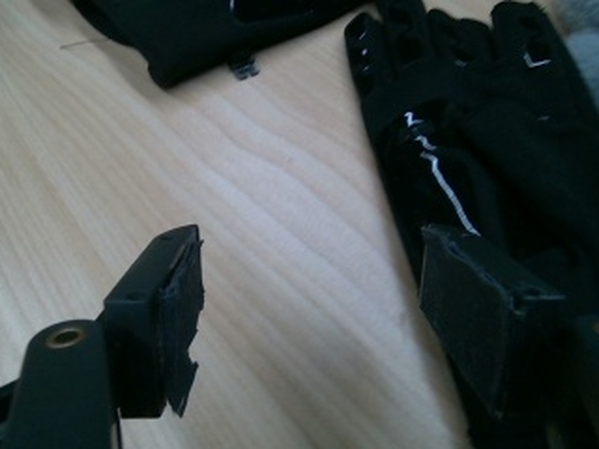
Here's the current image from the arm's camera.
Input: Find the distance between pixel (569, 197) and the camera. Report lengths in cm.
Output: Around 14.3 cm.
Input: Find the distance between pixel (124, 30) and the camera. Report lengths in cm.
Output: Around 18.1 cm.
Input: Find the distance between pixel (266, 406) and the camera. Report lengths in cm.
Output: Around 12.2 cm.
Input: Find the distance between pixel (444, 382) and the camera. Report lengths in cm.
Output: Around 12.8 cm.
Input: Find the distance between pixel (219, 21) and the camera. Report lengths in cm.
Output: Around 18.6 cm.
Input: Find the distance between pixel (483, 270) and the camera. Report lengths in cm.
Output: Around 7.6 cm.
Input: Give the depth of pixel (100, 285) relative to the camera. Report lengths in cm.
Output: Around 13.8 cm.
